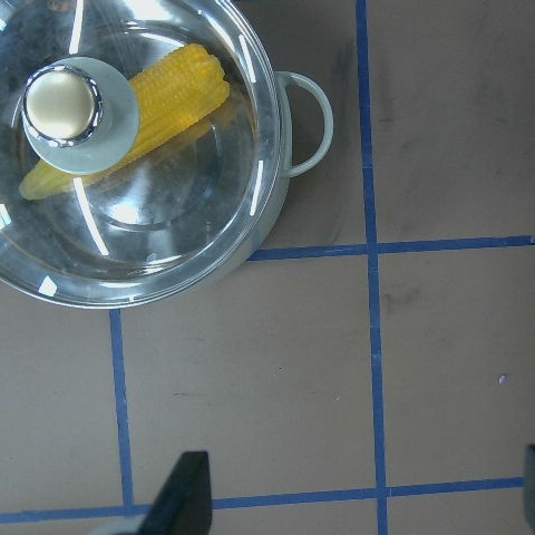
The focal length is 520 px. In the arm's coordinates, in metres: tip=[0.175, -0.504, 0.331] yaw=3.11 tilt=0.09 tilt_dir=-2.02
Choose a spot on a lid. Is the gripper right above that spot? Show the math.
Lid: at (159, 195)
Where the gripper would land: (326, 324)
Gap right in the picture ~ -0.136 m
Gap up in the picture ~ 0.117 m
Picture right, in the arm's axes = (cos(yaw), sin(yaw)) = (cos(3.11), sin(3.11)) = (-1.000, 0.032)
Picture up, in the arm's axes = (-sin(yaw), cos(yaw)) = (-0.032, -1.000)
Move = gap right * picture right + gap up * picture up = -0.136 * (-1.000, 0.032) + 0.117 * (-0.032, -1.000) = (0.132, -0.121) m
New position = tip + move = (0.175, -0.504) + (0.132, -0.121) = (0.307, -0.625) m
Length of the move = sqrt(0.132**2 + (-0.121)**2) = 0.179 m
Lined up (within 0.02 m)? 0.179 >= 0.02, so no
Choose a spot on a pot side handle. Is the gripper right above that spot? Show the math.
Pot side handle: at (285, 78)
Where the gripper would land: (326, 324)
Gap right in the picture ~ -0.030 m
Gap up in the picture ~ 0.189 m
Picture right, in the arm's axes = (cos(yaw), sin(yaw)) = (cos(3.11), sin(3.11)) = (-1.000, 0.032)
Picture up, in the arm's axes = (-sin(yaw), cos(yaw)) = (-0.032, -1.000)
Move = gap right * picture right + gap up * picture up = -0.030 * (-1.000, 0.032) + 0.189 * (-0.032, -1.000) = (0.024, -0.190) m
New position = tip + move = (0.175, -0.504) + (0.024, -0.190) = (0.199, -0.694) m
Length of the move = sqrt(0.024**2 + (-0.190)**2) = 0.192 m
Lined up (within 0.02 m)? 0.192 >= 0.02, so no
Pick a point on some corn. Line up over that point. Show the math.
Corn: at (182, 88)
Where the gripper would land: (326, 324)
Gap right in the picture ~ -0.108 m
Gap up in the picture ~ 0.193 m
Picture right, in the arm's axes = (cos(yaw), sin(yaw)) = (cos(3.11), sin(3.11)) = (-1.000, 0.032)
Picture up, in the arm's axes = (-sin(yaw), cos(yaw)) = (-0.032, -1.000)
Move = gap right * picture right + gap up * picture up = -0.108 * (-1.000, 0.032) + 0.193 * (-0.032, -1.000) = (0.102, -0.196) m
New position = tip + move = (0.175, -0.504) + (0.102, -0.196) = (0.277, -0.700) m
Length of the move = sqrt(0.102**2 + (-0.196)**2) = 0.221 m
Lined up to begin with (within 0.02 m)? 0.221 >= 0.02, so no
